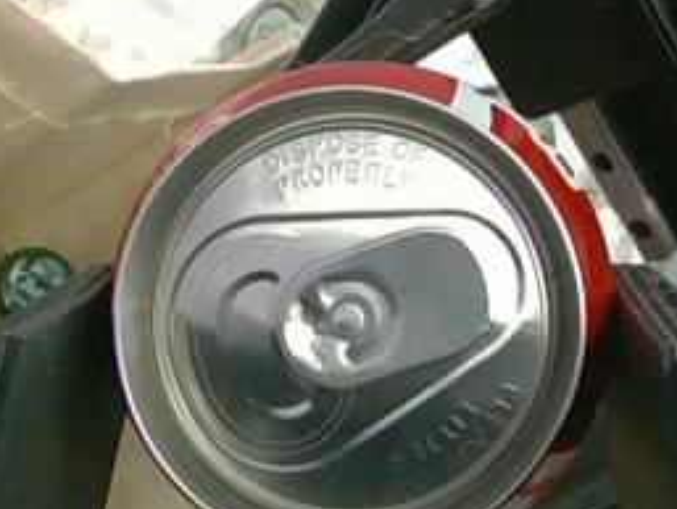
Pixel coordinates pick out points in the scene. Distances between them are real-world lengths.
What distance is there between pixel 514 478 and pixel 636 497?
0.014 metres

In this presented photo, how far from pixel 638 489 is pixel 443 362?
2.6 centimetres

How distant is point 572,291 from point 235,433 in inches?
1.67

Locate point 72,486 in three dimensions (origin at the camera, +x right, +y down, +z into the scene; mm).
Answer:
(-29, 25, 118)

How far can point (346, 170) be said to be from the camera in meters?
0.120

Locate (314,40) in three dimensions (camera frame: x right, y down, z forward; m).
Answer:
(-0.005, -0.045, 0.215)

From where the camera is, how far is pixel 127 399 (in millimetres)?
125

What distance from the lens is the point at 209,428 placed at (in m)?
0.124

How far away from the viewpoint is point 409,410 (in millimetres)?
120

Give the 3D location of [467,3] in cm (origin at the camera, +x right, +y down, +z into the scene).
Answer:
(2.4, -4.6, 18.7)

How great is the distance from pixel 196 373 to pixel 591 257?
0.158ft

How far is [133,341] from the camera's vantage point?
0.408 feet

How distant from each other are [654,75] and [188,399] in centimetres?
13.5

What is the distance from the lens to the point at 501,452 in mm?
121

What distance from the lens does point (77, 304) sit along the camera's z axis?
0.126 meters

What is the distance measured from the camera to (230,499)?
0.410 ft

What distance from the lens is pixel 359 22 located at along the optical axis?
0.217 m
